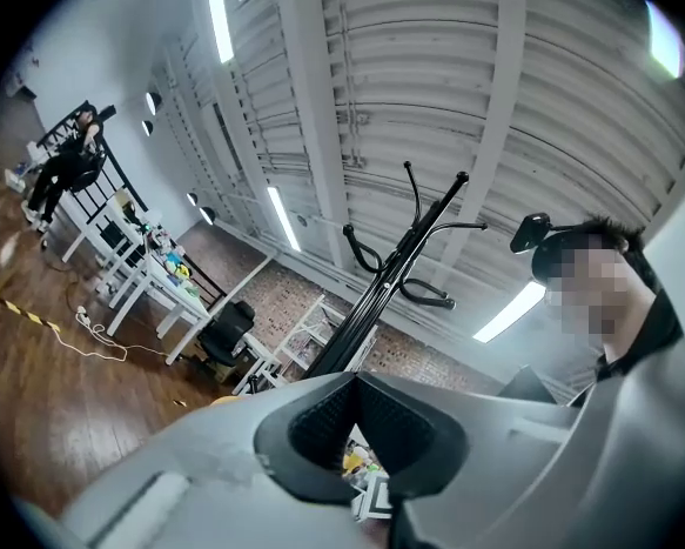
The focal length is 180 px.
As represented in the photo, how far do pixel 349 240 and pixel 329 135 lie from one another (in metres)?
2.03

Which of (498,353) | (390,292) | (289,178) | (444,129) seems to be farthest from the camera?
(289,178)

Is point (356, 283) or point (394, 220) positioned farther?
point (356, 283)

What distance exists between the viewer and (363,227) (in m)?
2.67

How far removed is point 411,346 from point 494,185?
2535 millimetres

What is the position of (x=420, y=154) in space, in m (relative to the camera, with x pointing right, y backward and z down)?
(0.727, -1.445, -1.168)

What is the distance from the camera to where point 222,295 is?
3.68m

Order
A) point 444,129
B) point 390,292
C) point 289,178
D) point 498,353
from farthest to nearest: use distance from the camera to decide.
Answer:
1. point 289,178
2. point 498,353
3. point 444,129
4. point 390,292

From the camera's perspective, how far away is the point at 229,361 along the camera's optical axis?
1.86 m

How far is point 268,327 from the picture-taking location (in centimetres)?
325.2

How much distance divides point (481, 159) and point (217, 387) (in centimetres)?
378.2

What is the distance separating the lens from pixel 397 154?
1.58 m

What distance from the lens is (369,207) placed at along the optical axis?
7.593ft

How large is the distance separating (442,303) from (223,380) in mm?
3023

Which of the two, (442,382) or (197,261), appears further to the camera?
(197,261)

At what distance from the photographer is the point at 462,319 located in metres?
2.57

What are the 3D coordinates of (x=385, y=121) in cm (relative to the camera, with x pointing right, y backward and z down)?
(39.8, -140.0, -149.2)

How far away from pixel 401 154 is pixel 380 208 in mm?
760

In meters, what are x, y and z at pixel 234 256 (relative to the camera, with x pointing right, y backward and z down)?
(-3.072, -4.646, -0.524)

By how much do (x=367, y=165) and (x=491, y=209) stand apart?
55.67 inches

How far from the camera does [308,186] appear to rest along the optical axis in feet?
8.84

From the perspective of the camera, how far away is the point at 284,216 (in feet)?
8.54

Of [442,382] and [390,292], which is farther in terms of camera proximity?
[442,382]
